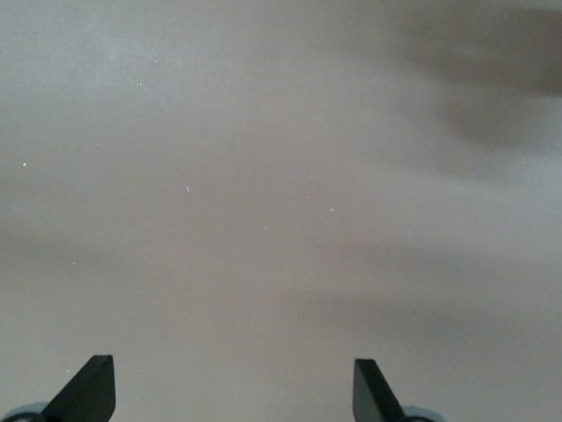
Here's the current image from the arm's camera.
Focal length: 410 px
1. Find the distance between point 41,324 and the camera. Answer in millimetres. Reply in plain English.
Seen from the camera, point 41,324 lies at a depth of 571 mm.
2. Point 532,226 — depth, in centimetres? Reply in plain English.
The range from the camera to point 532,226 is 54.3 cm.
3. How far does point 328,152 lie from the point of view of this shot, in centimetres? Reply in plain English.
In this image, the depth of point 328,152 is roughly 52.4 cm.
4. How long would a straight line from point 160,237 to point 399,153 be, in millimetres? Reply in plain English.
Straight-line distance, point 160,237 to point 399,153: 332 mm.
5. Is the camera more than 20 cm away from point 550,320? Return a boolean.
true
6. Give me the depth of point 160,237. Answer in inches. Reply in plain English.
The range from the camera to point 160,237 is 21.5 in.
